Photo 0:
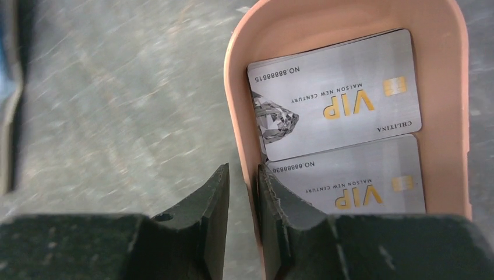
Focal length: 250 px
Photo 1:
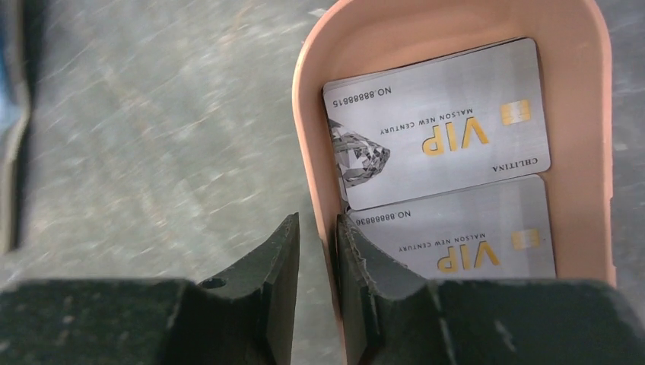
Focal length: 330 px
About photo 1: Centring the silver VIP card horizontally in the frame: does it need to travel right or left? left
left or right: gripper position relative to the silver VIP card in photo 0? left
